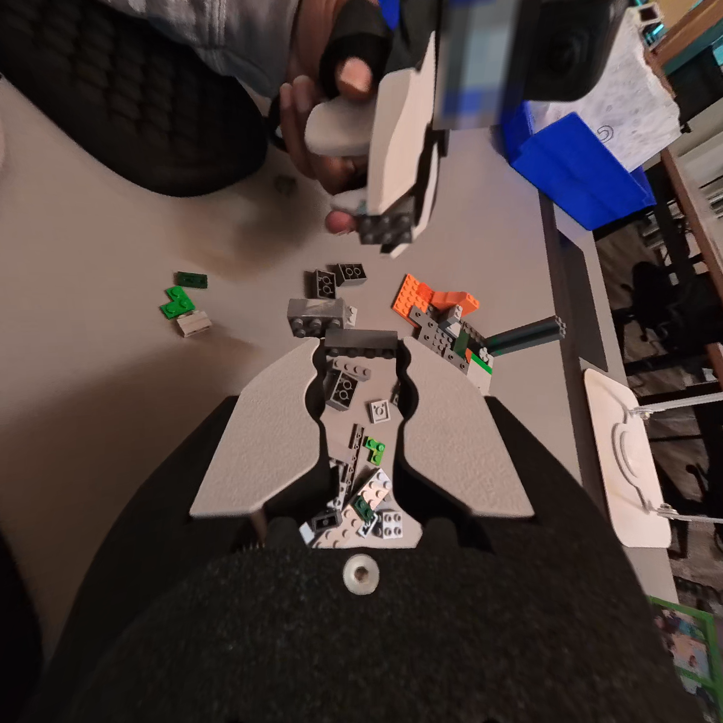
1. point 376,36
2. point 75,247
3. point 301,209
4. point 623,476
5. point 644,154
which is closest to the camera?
point 376,36

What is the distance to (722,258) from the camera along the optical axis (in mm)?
1385

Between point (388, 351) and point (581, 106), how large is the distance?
0.648 metres

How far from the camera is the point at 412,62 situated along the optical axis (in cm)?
11.8

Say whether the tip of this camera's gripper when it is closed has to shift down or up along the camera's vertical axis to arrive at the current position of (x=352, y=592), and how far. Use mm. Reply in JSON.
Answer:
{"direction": "down", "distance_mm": 45}

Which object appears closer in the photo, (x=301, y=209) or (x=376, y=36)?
(x=376, y=36)

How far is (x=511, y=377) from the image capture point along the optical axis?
1.117ft

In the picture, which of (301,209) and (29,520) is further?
(301,209)

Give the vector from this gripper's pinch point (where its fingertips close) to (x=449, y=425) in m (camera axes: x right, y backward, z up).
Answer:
(0.024, 0.061, -0.026)

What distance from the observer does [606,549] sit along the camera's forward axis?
5.6cm

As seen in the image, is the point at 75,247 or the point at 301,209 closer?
the point at 75,247

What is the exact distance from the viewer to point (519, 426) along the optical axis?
0.083m

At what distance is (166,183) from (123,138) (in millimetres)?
27

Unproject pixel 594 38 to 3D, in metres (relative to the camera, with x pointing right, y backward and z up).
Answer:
(0.115, -0.150, 0.160)

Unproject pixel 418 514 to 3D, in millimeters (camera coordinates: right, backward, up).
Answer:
(14, -75, -38)

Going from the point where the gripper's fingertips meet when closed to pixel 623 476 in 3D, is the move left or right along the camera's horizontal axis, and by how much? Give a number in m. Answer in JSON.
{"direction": "right", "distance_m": 0.347}

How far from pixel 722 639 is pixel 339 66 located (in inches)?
21.46

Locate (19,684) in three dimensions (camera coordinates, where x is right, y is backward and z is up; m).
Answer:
(-0.123, -0.109, -0.116)

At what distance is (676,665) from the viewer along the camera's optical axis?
0.294 meters

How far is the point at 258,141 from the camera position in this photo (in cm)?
23.3

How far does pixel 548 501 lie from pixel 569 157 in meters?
0.626

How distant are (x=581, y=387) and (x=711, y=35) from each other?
6309 mm

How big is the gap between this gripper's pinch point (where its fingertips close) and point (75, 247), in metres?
0.165

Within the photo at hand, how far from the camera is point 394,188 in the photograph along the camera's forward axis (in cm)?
12.1

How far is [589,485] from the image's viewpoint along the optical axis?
0.361 m

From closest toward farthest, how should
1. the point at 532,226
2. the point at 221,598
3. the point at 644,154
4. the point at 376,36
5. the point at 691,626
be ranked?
the point at 221,598 < the point at 376,36 < the point at 691,626 < the point at 532,226 < the point at 644,154

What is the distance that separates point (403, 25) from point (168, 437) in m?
0.217
